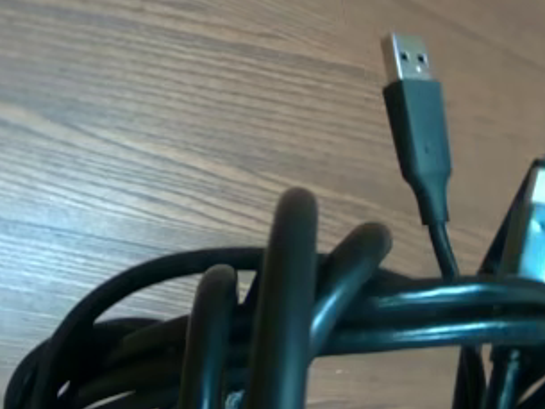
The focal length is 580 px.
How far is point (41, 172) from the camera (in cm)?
37.1
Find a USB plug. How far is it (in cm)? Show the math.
Pixel: (415, 83)
Edge pixels: (392, 135), (446, 122)
Span in the image = sqrt((446 - 392)^2 + (135 - 122)^2) = 56 px
Physical span ≈ 1.3 cm
Distance = focal length * physical span / span in the image = 580 * 1.3 / 56 = 13.5 cm
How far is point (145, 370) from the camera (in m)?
0.11
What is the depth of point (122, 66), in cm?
40.8
